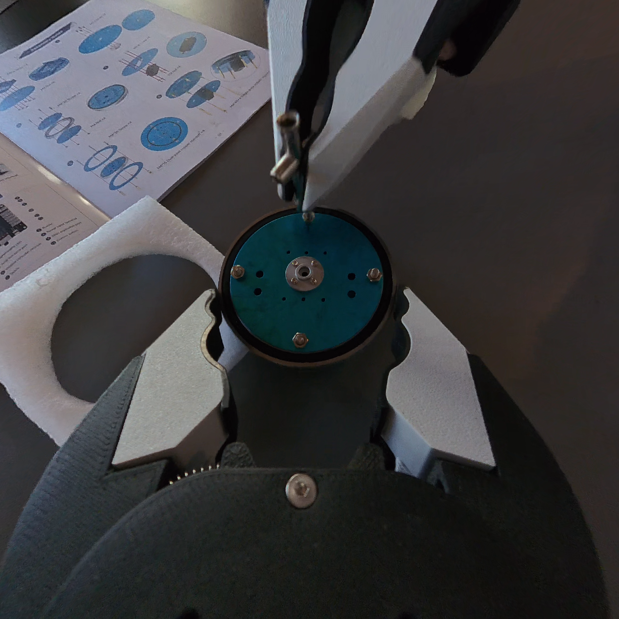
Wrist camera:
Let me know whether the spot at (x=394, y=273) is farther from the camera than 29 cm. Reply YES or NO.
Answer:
NO.
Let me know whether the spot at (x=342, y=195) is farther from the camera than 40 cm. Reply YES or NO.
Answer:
NO.
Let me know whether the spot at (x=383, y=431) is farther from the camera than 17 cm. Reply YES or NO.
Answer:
NO.
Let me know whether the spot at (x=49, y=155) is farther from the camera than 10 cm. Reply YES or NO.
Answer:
YES.
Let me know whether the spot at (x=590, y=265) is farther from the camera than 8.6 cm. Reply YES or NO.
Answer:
YES.
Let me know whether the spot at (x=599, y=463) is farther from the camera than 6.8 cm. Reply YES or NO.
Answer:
YES.
